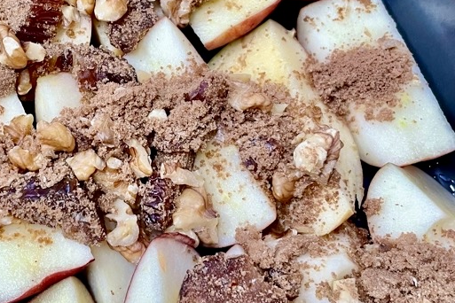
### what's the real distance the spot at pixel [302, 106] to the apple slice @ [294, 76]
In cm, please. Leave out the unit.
1.1

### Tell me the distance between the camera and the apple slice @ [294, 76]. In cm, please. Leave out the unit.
26.9

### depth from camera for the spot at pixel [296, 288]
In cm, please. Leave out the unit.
24.2

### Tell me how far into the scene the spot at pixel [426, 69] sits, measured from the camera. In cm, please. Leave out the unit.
27.8

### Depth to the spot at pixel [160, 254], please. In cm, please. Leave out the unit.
23.9

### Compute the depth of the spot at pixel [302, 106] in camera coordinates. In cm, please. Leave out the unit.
26.4

